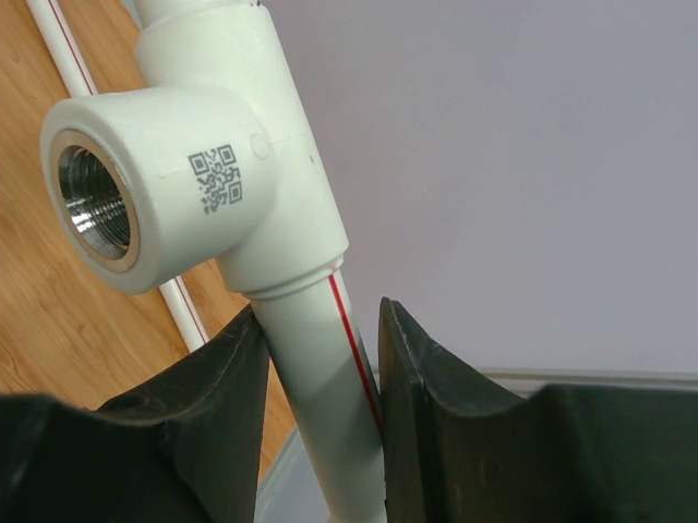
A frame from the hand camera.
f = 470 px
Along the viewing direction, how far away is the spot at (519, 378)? 62.2 centimeters
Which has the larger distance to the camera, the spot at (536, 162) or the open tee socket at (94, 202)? The spot at (536, 162)
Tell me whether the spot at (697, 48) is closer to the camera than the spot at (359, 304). Yes
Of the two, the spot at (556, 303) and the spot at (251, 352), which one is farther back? The spot at (556, 303)
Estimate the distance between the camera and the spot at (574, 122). 42.9 centimeters
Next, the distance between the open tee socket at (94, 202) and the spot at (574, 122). 43.7 centimeters
